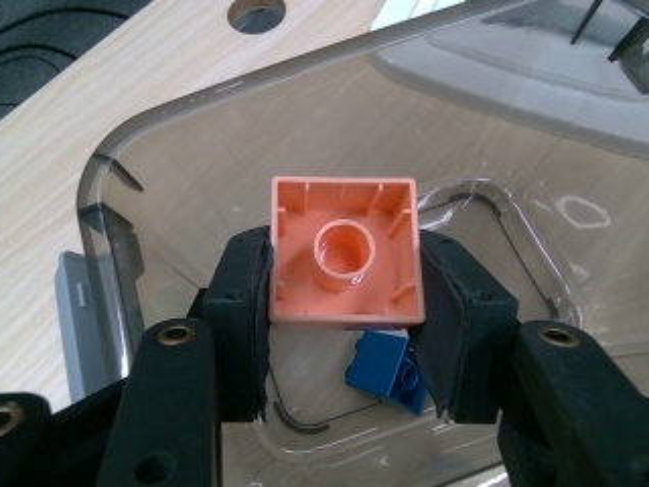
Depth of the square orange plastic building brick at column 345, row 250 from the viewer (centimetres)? 11.4 centimetres
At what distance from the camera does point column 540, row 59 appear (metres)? 0.215 metres
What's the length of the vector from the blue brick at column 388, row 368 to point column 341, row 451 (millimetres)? 57 millimetres
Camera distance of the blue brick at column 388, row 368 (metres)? 0.226 metres
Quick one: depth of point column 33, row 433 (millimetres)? 53 millimetres
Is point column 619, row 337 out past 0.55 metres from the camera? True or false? false
